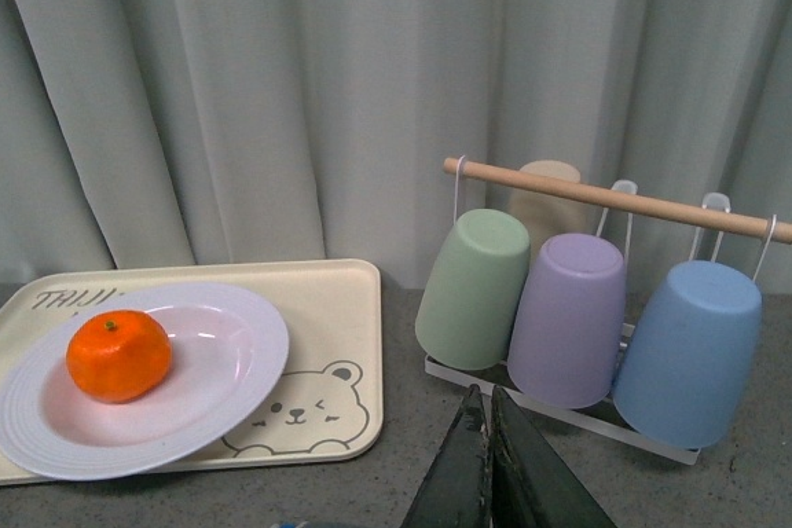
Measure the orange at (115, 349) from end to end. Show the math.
Physical size ≈ 7.3 cm
Edge pixels: (94, 318), (144, 393)
Size in pixels = √((144 - 94)² + (393 - 318)²) = 90 px
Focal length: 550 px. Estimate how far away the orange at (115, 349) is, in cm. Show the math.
Distance = focal length · physical size / size in pixels = 550 · 7.3 / 90 = 44.6 cm
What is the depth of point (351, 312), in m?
0.56
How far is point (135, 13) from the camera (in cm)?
46.9
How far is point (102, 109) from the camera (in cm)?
48.3
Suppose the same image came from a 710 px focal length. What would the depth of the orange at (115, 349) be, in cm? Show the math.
Distance = focal length · physical size / size in pixels = 710 · 7.3 / 90 = 57.6 cm
